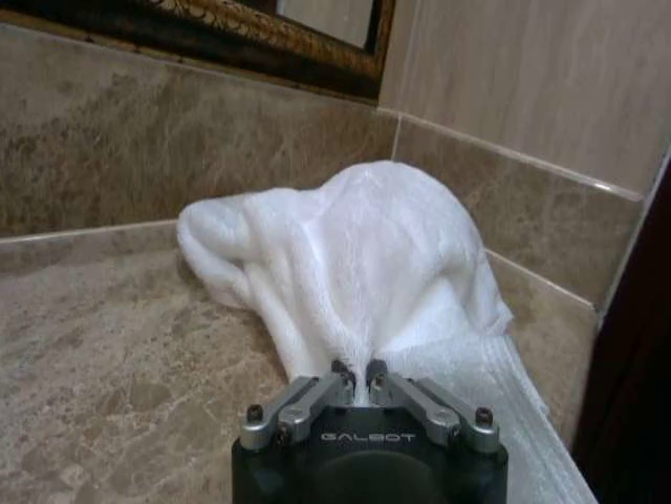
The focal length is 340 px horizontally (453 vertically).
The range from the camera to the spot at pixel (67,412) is sixteen centimetres.
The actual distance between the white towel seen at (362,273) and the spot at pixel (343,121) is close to thirty-two centimetres.
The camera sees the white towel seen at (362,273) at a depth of twenty-two centimetres.
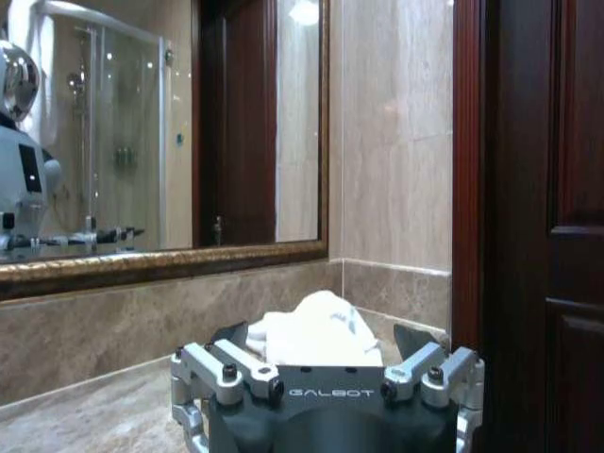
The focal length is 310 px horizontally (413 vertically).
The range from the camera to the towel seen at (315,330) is sixty-two centimetres.
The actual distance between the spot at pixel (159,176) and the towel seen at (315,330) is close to one hundred eighty-six centimetres.
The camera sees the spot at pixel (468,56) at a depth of seventy-eight centimetres.
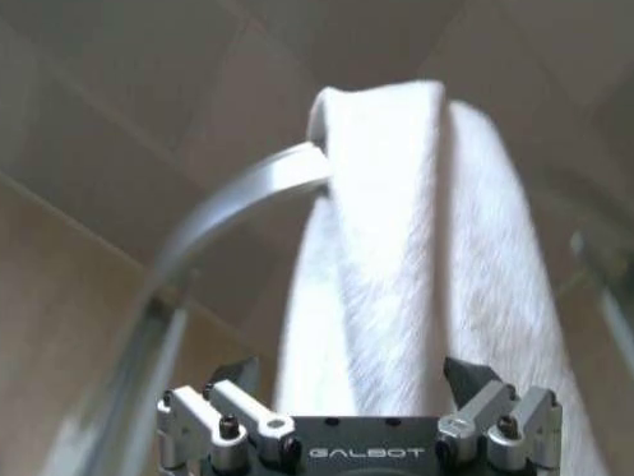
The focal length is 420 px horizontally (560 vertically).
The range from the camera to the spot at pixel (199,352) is one hundred six centimetres.
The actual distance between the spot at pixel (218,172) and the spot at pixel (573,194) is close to sixty-seven centimetres.
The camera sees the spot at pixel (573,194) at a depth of forty-eight centimetres.
